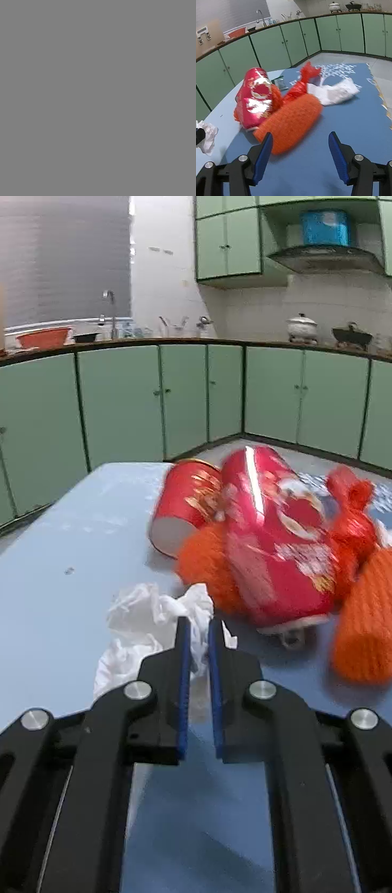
Which of the table at (340, 126) and point (197, 118) is at the greater distance from the camera?
Answer:
point (197, 118)
Does the white plastic bag at (336, 92) lie beyond 11 cm of the camera? (Y/N)
Answer:
Y
What's the z-distance of point (238, 31) from the camera?
Answer:
about 131.5 cm
How much distance separates the camera from point (382, 60)?
Answer:
about 150.1 cm
